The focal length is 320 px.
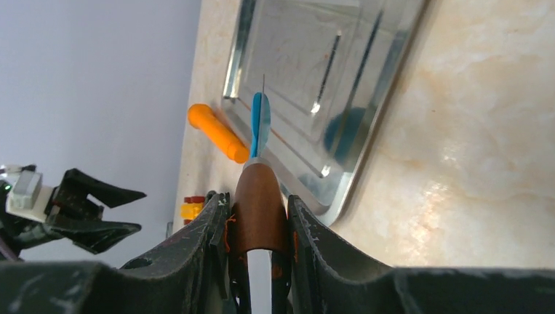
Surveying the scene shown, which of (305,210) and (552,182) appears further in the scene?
(552,182)

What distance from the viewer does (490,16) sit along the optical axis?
17.1 cm

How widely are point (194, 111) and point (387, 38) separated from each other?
1.365 ft

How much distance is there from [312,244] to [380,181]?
0.160m

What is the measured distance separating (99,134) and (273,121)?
61.4cm

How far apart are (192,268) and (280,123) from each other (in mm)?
306

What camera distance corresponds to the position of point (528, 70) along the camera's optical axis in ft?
0.506

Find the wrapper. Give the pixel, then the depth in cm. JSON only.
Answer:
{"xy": [259, 122], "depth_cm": 22.2}

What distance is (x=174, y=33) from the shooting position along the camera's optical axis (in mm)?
789

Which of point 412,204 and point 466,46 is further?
point 412,204

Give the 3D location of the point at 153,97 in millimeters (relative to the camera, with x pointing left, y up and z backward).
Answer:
(328, 158, -817)

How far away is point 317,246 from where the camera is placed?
0.283 feet

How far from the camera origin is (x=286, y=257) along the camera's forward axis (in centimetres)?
12.2

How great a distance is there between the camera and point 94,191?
0.510 m

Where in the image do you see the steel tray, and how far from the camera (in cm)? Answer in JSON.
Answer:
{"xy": [302, 46], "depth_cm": 33.2}

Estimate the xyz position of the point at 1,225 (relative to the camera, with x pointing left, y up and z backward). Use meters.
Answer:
(0.419, -0.104, -0.458)

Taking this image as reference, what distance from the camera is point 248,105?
0.453 metres

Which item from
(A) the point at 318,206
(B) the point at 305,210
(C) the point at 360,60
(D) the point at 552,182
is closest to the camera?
(B) the point at 305,210

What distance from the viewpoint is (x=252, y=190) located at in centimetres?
15.1
